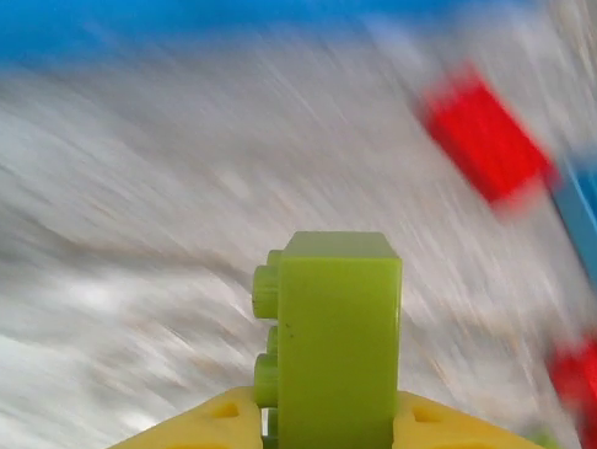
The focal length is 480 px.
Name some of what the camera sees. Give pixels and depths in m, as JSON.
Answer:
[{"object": "lime green brick", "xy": [338, 314], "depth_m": 0.075}]

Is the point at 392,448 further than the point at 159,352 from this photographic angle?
No

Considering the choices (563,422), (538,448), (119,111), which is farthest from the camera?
(119,111)

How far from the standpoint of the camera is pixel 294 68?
25.1 centimetres

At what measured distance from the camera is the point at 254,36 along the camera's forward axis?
254 millimetres

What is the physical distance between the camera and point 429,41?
25.7 centimetres

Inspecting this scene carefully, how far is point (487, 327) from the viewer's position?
8.80 inches

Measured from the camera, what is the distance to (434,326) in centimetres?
22.3

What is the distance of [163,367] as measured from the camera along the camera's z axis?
0.709 feet

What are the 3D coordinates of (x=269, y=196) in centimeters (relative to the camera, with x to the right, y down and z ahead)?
(-1.4, -1.4, 23.5)

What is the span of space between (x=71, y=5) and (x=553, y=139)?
23.2 centimetres

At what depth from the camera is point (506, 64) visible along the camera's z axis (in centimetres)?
25.5

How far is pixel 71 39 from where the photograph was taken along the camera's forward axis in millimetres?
213

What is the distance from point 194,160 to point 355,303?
7.06 inches

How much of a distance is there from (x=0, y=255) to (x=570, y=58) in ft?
1.002

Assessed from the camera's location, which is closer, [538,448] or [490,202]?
[538,448]

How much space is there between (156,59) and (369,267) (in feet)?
0.702

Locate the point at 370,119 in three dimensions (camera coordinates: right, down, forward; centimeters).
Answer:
(3.7, -5.3, 24.5)
